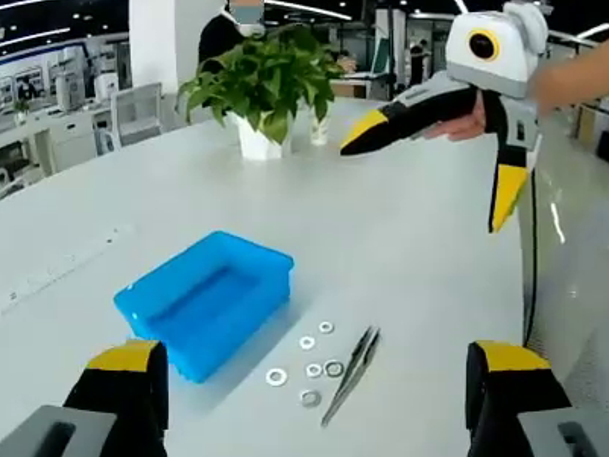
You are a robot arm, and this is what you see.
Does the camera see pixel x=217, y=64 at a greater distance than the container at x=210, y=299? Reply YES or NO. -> YES
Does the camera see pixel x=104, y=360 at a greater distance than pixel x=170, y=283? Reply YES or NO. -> NO
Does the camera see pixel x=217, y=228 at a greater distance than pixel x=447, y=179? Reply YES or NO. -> NO
